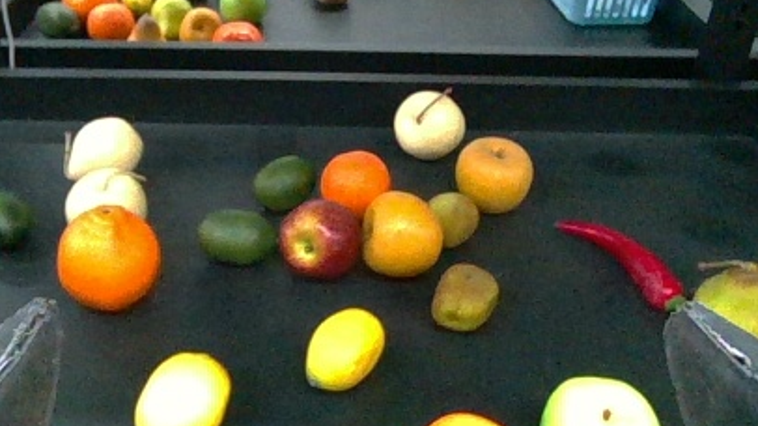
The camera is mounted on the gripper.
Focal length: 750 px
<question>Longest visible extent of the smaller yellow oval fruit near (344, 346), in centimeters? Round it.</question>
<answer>Approx. 8 cm</answer>
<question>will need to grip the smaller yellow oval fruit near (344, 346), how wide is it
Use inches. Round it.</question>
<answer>Approx. 2 in</answer>
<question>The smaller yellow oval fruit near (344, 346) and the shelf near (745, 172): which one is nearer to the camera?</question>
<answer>The smaller yellow oval fruit</answer>
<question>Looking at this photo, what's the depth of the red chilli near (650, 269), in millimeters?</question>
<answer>Approx. 737 mm</answer>
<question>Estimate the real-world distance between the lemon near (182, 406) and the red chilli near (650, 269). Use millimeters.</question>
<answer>Approx. 479 mm</answer>
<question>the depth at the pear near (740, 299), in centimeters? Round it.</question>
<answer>Approx. 64 cm</answer>
